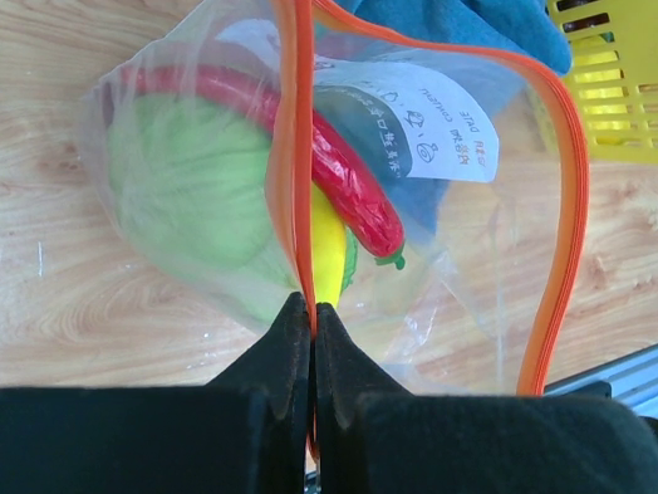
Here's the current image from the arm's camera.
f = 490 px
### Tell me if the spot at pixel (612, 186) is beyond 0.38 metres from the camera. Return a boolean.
true

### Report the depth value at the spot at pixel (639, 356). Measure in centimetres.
around 63.8 centimetres

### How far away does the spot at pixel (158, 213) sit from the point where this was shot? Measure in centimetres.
around 22.5 centimetres

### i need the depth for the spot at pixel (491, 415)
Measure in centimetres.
around 3.4 centimetres

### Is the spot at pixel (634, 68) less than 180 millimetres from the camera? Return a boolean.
false

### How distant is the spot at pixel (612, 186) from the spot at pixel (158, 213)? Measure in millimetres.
around 538 millimetres

